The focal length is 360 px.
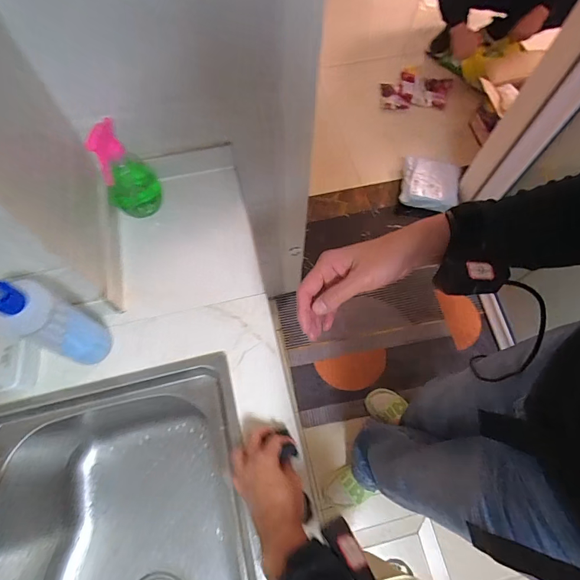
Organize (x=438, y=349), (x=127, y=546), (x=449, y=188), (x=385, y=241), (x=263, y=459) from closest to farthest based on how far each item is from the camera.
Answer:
(x=385, y=241) < (x=263, y=459) < (x=127, y=546) < (x=438, y=349) < (x=449, y=188)

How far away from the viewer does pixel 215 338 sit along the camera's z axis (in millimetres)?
577

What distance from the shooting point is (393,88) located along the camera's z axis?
1612 mm

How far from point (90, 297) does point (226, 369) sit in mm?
225

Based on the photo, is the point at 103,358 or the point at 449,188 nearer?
the point at 103,358

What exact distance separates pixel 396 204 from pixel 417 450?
968mm

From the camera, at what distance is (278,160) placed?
748mm

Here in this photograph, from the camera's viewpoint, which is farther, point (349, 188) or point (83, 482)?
point (349, 188)

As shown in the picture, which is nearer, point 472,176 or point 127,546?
point 127,546

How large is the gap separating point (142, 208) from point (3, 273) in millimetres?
252

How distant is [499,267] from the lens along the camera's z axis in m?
0.37

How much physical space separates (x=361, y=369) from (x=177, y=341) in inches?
32.43

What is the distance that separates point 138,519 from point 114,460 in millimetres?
109

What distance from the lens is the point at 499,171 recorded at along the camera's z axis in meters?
1.17

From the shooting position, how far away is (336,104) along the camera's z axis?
1.37 meters

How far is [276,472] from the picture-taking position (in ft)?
1.40

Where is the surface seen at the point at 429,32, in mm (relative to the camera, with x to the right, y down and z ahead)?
(629, -1158, 1629)

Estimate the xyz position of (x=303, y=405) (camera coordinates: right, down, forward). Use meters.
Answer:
(0.045, 0.387, 1.212)

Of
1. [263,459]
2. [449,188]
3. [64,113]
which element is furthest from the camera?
[449,188]

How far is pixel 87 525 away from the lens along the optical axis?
25.29 inches

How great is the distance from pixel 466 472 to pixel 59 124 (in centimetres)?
83.3

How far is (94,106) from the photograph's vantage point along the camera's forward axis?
52.7cm

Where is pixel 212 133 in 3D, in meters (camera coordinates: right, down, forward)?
(-0.133, -0.269, 0.621)
